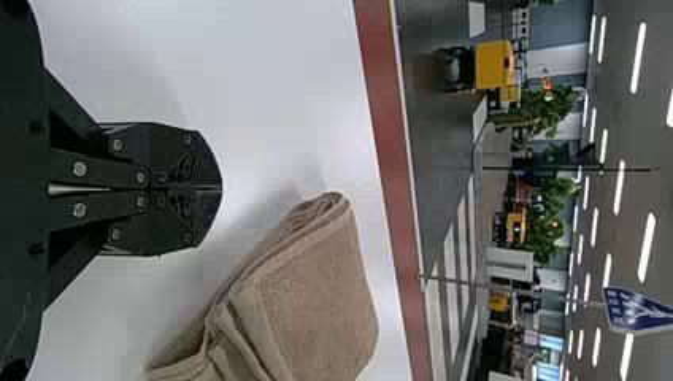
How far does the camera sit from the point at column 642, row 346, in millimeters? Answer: Around 5478 mm.
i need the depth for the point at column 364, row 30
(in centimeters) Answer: Around 239.3 cm.
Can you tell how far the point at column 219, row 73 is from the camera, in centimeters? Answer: That's 25.6 cm.
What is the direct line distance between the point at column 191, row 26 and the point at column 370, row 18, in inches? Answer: Close to 100.2 in.
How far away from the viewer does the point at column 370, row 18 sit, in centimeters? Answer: I'd estimate 248.7 cm.
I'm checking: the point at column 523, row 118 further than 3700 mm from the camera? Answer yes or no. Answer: Yes
